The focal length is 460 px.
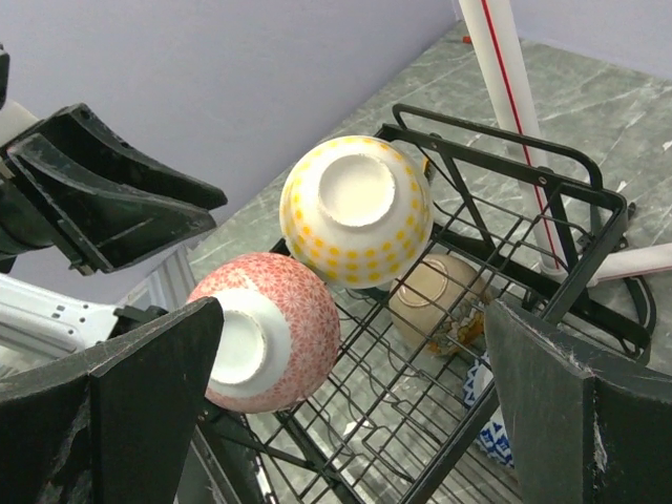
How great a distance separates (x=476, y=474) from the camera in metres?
0.425

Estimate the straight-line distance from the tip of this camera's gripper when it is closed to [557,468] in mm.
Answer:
76

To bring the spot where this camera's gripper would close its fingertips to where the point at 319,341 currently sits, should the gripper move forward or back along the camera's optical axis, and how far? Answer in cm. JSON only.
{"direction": "forward", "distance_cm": 15.3}

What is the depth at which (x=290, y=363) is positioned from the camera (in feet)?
0.963

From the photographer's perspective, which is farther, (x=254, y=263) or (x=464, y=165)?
(x=464, y=165)

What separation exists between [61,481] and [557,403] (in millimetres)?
90

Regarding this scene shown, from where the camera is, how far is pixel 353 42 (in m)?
0.830

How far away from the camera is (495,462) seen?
0.422 meters

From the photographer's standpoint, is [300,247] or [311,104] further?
[311,104]

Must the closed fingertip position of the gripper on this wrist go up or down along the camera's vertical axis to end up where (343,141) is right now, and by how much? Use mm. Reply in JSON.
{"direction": "up", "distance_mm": 96}

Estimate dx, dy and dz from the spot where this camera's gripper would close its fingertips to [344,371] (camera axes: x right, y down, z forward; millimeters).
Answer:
(6, 128, 412)

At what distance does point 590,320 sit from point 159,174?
0.388 meters

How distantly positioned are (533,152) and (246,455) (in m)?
0.483

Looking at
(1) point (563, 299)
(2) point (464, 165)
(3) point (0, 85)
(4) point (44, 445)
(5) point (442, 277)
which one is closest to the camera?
(4) point (44, 445)

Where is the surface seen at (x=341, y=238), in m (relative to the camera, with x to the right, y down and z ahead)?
(0.004, -0.009, 0.305)

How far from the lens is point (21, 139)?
29.5cm

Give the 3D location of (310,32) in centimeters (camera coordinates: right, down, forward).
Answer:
(-4.4, -38.0, 78.8)

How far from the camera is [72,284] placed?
0.857 meters

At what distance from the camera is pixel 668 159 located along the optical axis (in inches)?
19.52

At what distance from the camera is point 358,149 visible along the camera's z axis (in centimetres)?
31.2

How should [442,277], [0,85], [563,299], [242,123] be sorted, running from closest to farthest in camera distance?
[563,299]
[0,85]
[442,277]
[242,123]

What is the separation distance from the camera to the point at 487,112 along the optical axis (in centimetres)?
68.9

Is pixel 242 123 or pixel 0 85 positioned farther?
pixel 242 123

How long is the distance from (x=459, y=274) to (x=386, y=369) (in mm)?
153

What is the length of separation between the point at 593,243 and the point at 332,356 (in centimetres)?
17.9

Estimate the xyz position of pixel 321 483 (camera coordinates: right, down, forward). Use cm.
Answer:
(-1.5, 25.2, 49.7)

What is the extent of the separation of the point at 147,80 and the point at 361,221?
581 mm
